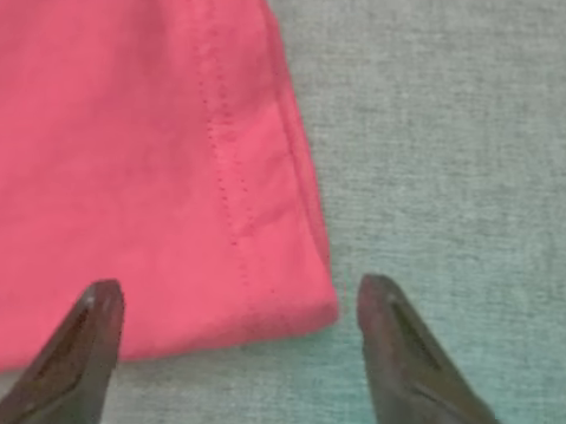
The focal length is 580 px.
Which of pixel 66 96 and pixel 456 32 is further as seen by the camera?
pixel 456 32

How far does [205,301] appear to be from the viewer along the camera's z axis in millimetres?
122

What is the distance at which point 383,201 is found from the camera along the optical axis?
0.138 meters

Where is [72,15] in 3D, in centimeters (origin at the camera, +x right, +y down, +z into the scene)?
(-4.9, -4.6, 13.4)

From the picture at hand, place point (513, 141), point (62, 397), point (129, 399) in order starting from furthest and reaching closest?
point (513, 141) → point (129, 399) → point (62, 397)

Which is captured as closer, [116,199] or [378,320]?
[378,320]

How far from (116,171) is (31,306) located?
3.5 cm

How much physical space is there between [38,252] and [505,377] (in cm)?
10.4

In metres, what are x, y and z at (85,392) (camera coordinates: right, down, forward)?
(-0.029, 0.027, 0.083)

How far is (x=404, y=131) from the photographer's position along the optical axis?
0.144 meters

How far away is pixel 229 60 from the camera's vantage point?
141mm

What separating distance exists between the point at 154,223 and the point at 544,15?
112 millimetres

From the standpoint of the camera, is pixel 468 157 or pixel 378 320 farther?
pixel 468 157

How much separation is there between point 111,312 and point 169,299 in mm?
26

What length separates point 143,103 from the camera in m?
0.134

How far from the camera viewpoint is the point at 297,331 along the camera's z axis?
4.80 inches

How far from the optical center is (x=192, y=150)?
0.135 metres

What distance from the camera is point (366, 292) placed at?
10.4cm

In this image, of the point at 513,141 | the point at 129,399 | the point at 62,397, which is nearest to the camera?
the point at 62,397

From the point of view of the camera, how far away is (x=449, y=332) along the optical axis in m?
0.127

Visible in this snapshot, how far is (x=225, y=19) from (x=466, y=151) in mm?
66

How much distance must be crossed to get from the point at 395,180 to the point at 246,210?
1.42 inches

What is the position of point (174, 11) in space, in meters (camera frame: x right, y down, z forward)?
(-0.026, -0.048, 0.141)
